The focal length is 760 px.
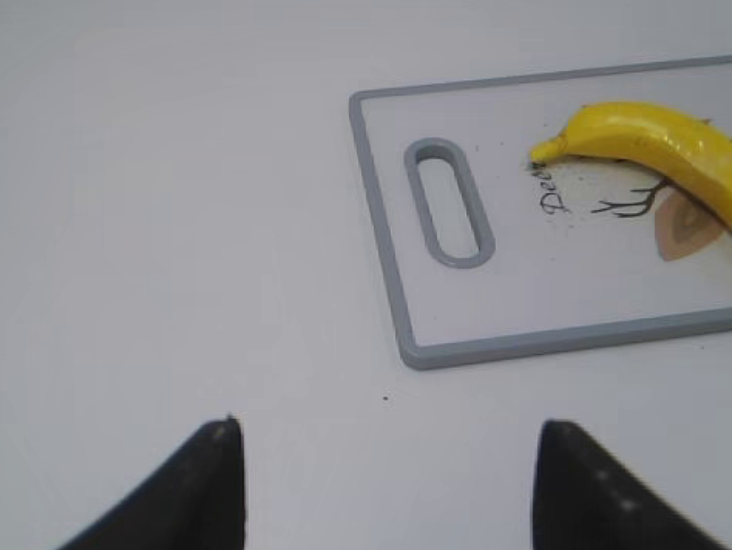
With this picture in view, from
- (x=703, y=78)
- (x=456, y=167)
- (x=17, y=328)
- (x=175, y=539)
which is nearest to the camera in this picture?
(x=175, y=539)

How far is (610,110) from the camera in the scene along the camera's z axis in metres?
0.474

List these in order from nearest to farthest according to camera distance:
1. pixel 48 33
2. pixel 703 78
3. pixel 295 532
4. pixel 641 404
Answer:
pixel 295 532
pixel 641 404
pixel 703 78
pixel 48 33

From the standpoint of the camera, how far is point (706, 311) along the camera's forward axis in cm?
41.2

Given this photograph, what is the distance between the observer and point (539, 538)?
11.4 cm

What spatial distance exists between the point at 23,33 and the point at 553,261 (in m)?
0.438

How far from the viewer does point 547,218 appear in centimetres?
45.5

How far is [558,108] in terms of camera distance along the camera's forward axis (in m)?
0.521

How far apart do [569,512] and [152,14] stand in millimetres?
590

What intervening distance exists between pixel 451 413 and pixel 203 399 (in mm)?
126

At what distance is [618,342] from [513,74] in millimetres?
235

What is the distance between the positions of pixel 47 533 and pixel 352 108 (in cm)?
32.2

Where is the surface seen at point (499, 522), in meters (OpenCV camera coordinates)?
(0.061, 0.112, 0.344)

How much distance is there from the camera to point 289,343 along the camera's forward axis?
0.406m

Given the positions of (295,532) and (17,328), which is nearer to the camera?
(295,532)

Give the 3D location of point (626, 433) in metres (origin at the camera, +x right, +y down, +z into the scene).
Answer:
(0.127, 0.078, 0.371)

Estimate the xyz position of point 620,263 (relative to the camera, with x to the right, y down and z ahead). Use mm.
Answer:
(145, -7, 433)

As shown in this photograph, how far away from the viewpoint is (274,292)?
428mm

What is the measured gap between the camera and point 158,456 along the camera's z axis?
365 mm

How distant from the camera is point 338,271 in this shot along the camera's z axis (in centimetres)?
43.8

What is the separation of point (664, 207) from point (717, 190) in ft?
0.103

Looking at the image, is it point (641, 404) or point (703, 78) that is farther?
point (703, 78)

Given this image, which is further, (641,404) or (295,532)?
(641,404)
